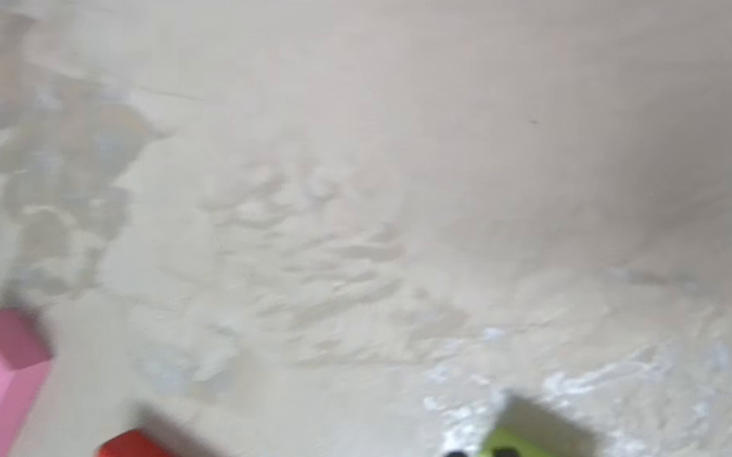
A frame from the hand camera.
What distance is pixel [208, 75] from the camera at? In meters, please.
0.197 metres

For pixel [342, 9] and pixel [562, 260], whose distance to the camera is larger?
Pixel [342, 9]

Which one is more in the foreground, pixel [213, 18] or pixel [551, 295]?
Pixel [551, 295]

